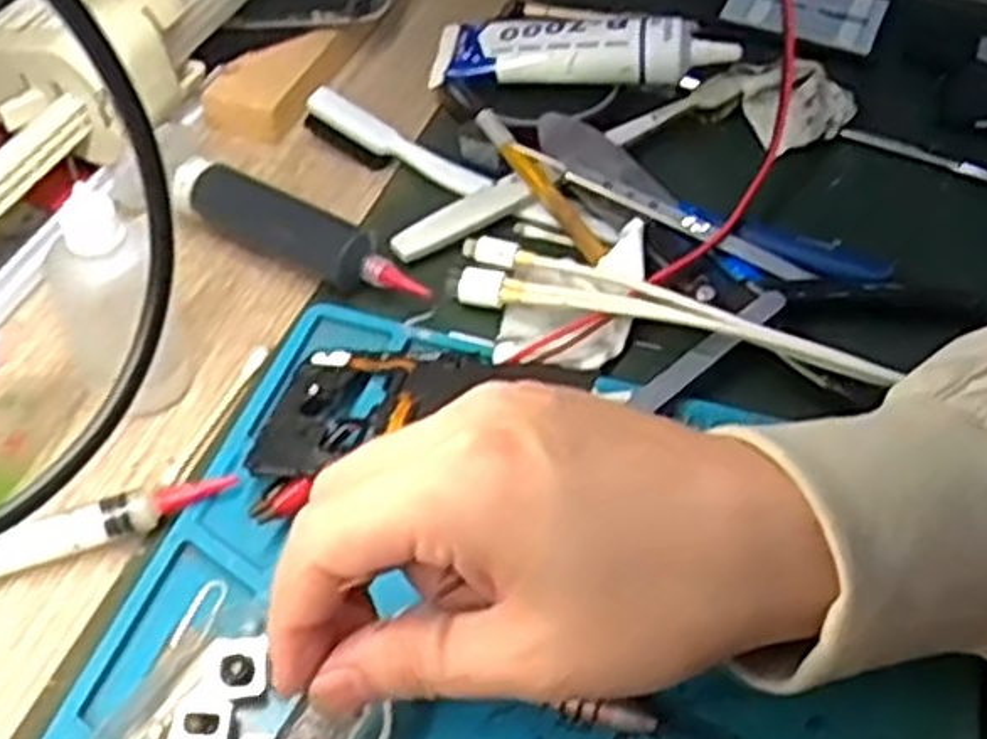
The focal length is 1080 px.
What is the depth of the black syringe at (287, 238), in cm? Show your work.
Endpoints: (175, 179), (433, 297)
True size ≈ 10.9 cm
Apparent size = √((433 − 175)² + (297 − 179)²) = 284 px
Depth = focal length × true size ÷ apparent size = 1080 × 10.9 ÷ 284 = 41.5 cm
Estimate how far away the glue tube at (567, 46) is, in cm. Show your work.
Endpoints: (436, 50), (743, 50)
True size ≈ 14.0 cm
Apparent size = 743 − 436 = 307 px
Depth = focal length × true size ÷ apparent size = 1080 × 14.0 ÷ 307 = 49.3 cm
